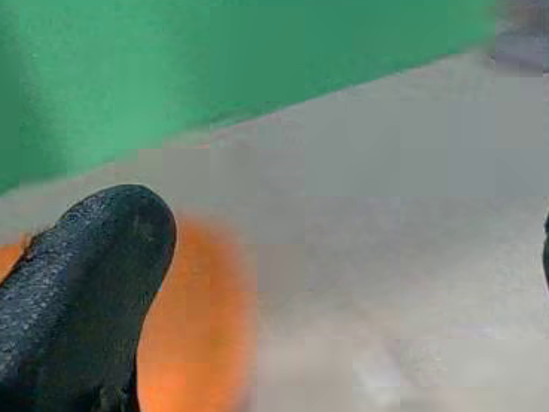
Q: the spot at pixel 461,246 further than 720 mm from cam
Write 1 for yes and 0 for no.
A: 0
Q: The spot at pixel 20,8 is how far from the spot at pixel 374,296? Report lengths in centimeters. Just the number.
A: 30.3
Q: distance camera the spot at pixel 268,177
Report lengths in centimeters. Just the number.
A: 44.1
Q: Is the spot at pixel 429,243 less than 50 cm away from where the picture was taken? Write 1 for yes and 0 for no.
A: 1
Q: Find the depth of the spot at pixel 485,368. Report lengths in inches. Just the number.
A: 10.5
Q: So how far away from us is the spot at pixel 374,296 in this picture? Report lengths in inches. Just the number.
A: 12.6
